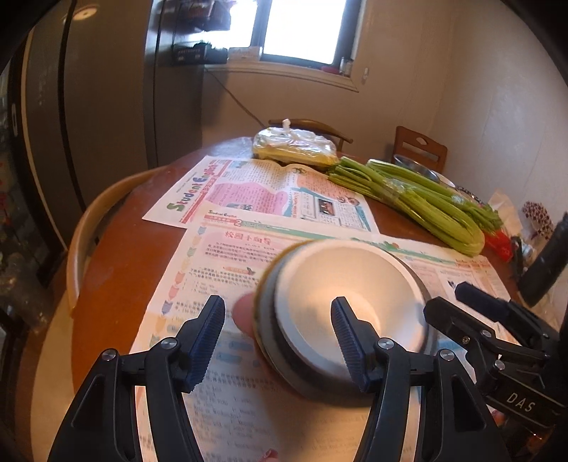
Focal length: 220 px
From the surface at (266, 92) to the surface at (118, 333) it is 1.317 m.
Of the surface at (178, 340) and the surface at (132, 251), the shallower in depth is the surface at (178, 340).
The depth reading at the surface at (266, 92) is 1.052 m.
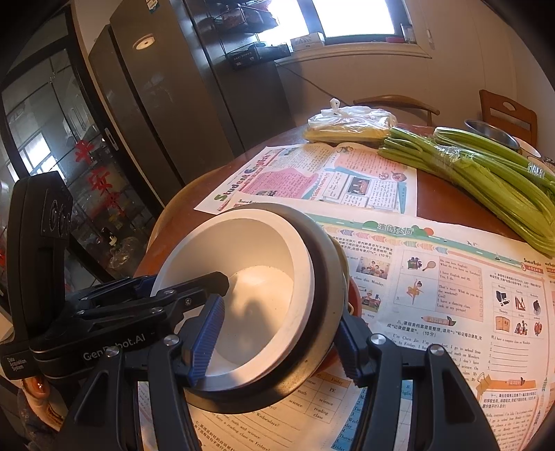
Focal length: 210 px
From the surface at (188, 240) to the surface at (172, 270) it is 0.025 m.
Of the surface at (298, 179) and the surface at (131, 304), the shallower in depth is the surface at (131, 304).
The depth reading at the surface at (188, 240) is 0.144 m.
